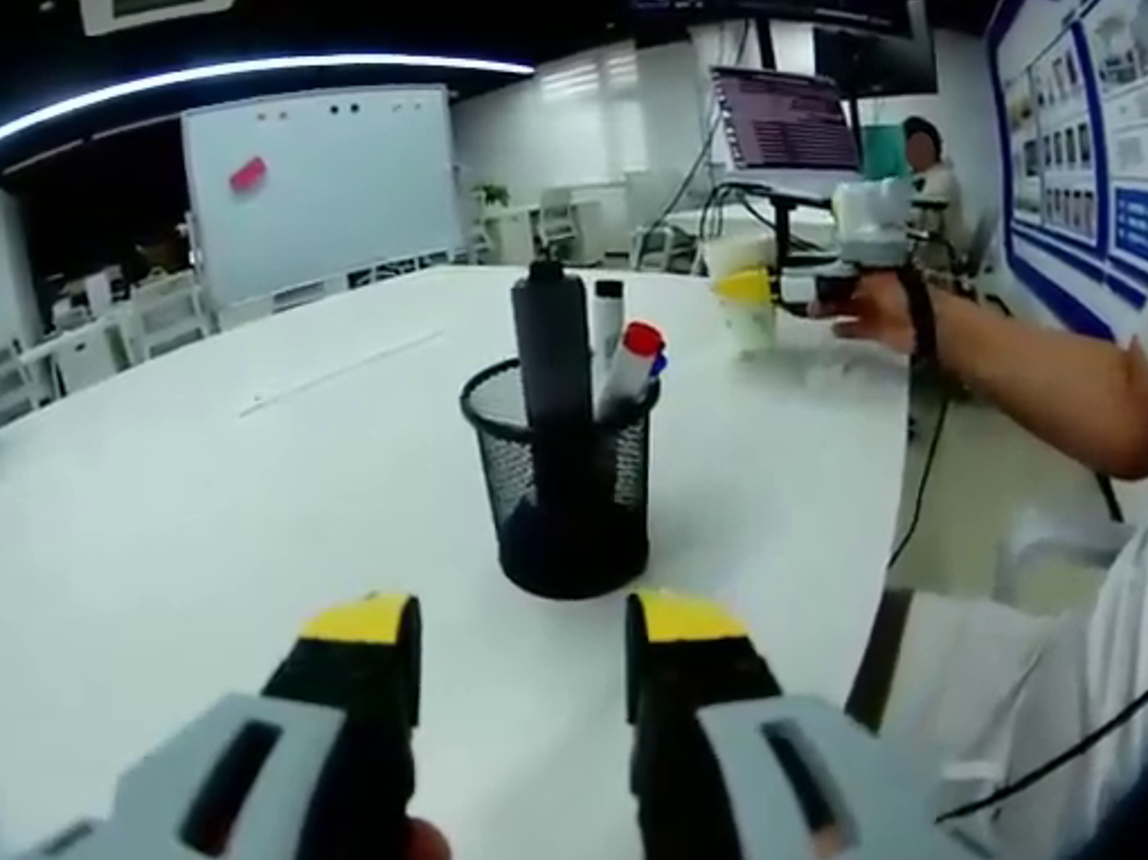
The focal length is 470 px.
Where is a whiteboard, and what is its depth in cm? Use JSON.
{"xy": [352, 192], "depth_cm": 132.2}
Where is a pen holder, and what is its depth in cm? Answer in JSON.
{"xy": [566, 485], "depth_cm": 18.2}
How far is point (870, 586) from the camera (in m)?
0.167
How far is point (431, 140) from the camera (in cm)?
145.2
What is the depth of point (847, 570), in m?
0.181
